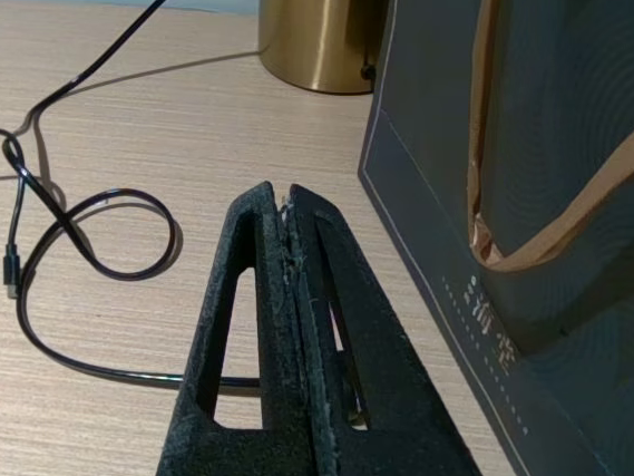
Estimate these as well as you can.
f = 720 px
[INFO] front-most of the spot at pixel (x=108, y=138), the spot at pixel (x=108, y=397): The spot at pixel (x=108, y=397)
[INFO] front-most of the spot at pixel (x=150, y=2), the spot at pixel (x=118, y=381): The spot at pixel (x=118, y=381)
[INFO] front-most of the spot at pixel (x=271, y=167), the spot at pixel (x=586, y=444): The spot at pixel (x=586, y=444)
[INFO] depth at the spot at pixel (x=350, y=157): 47.6 cm
